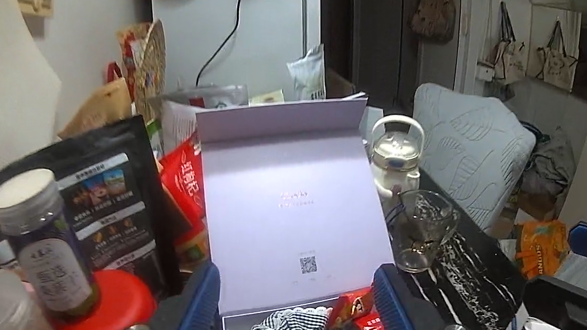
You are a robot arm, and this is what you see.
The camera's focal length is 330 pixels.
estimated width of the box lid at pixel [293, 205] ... 8.7 inches
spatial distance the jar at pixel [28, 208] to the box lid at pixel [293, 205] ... 11.8 inches
